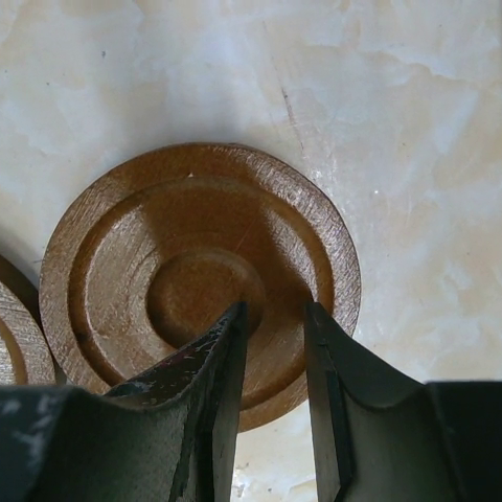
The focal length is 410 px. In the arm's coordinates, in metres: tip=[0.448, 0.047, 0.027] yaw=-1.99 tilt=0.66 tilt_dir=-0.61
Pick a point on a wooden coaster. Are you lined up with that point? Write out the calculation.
Wooden coaster: at (188, 230)
Going straight down, the gripper lands at: (274, 308)
Error right in the picture ≈ -0.030 m
Error up in the picture ≈ 0.030 m
Picture right, in the arm's axes = (cos(yaw), sin(yaw)) = (cos(-1.99), sin(-1.99)) = (-0.407, -0.913)
Picture up, in the arm's axes = (-sin(yaw), cos(yaw)) = (0.913, -0.407)
Move = error right × picture right + error up × picture up = -0.030 × (-0.407, -0.913) + 0.030 × (0.913, -0.407) = (0.040, 0.015) m
New position = tip + move = (0.448, 0.047) + (0.040, 0.015) = (0.488, 0.062) m
Length of the move = √(0.040² + 0.015²) = 0.043 m
Lined up (within 0.02 m)? 0.043 ≥ 0.02, so no
